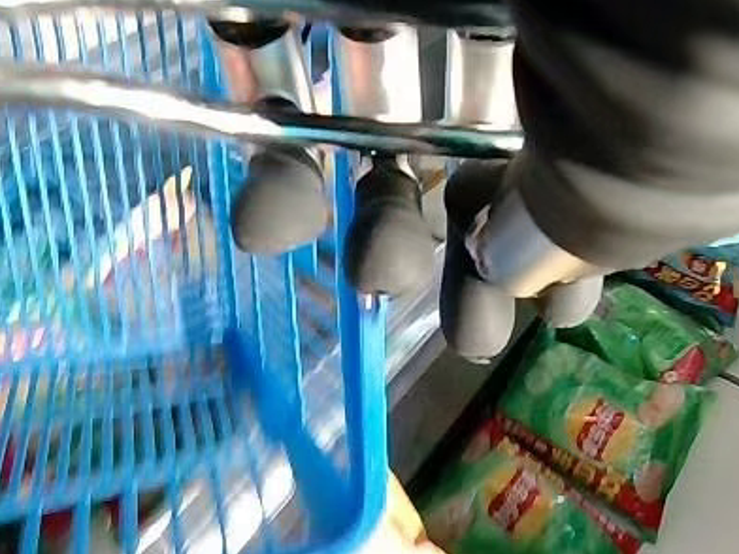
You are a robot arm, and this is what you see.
closer to viewer the spot at (683,498) vs the spot at (374,249): spot at (374,249)
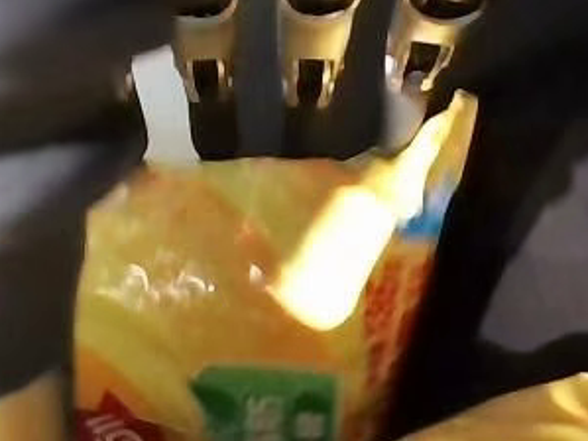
closer to viewer the spot at (386,302) vs the spot at (44,60): spot at (44,60)
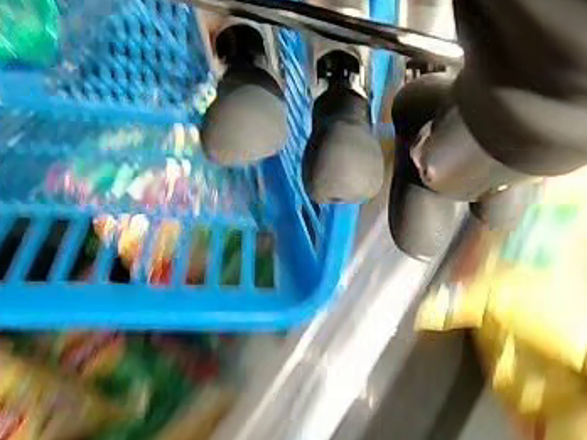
closer to viewer the spot at (476,201) vs the spot at (463,147): spot at (463,147)
